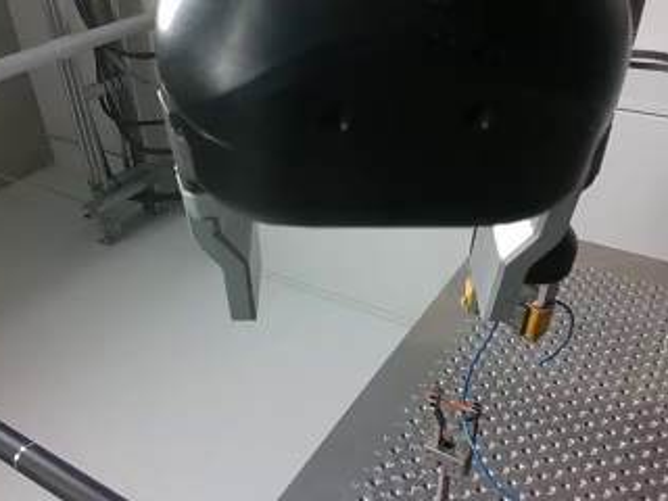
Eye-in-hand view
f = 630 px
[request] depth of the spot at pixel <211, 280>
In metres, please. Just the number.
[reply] 1.96
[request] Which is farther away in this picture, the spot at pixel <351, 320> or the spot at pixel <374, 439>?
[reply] spot at pixel <351, 320>
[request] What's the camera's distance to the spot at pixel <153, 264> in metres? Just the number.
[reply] 2.05
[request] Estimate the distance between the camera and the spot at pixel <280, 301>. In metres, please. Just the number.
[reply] 1.87
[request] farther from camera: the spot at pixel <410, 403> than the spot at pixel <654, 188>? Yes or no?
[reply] No.
